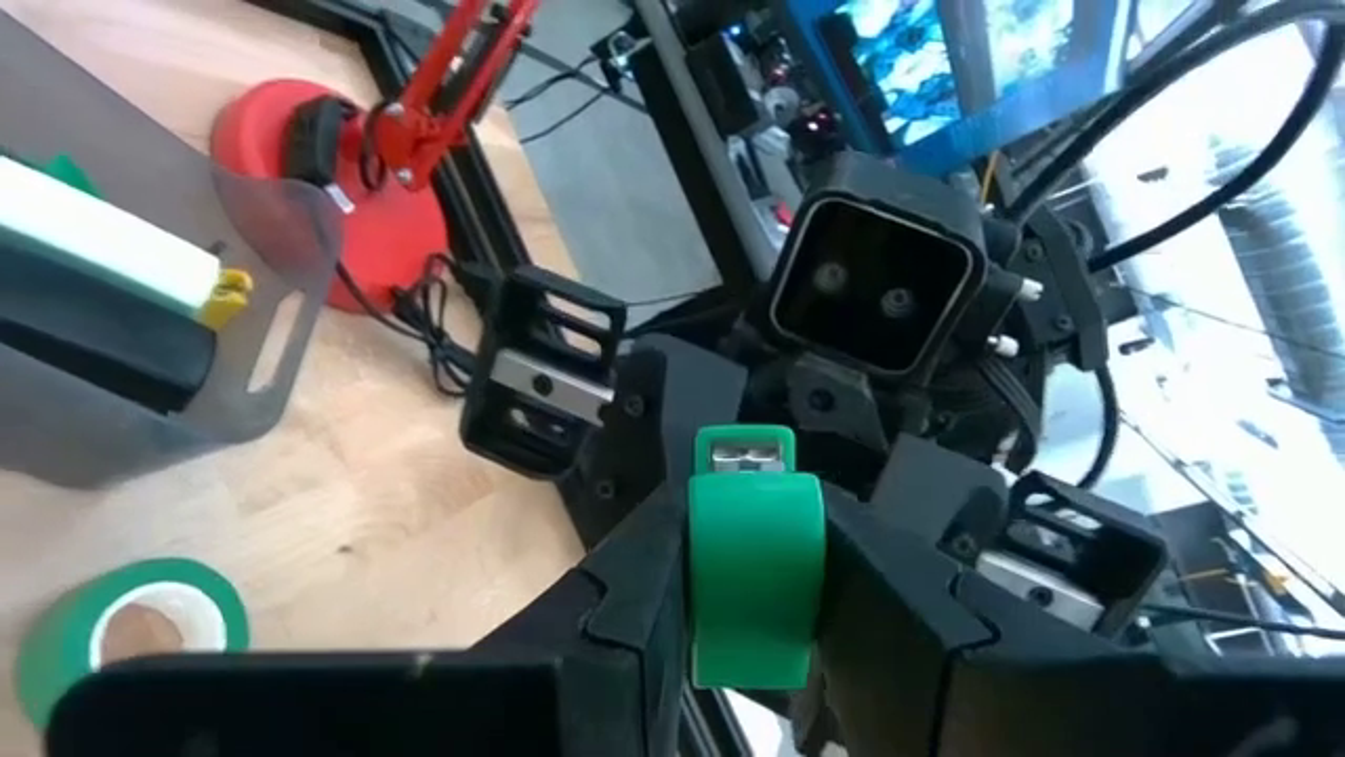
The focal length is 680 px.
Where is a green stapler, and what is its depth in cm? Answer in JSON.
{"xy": [751, 558], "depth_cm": 8.9}
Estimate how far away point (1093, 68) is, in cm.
105.0
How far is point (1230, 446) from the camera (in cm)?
388.1
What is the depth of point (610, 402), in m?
0.18
